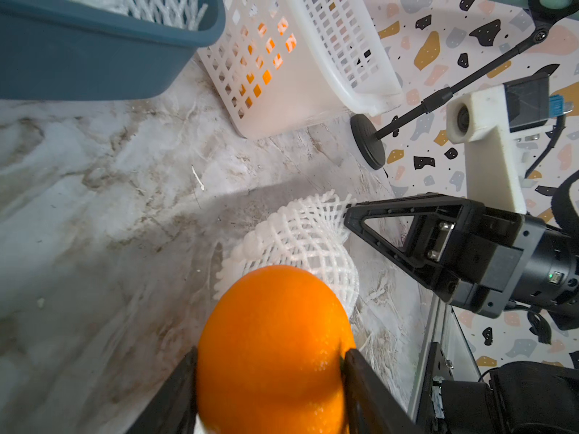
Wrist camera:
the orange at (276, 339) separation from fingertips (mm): 23
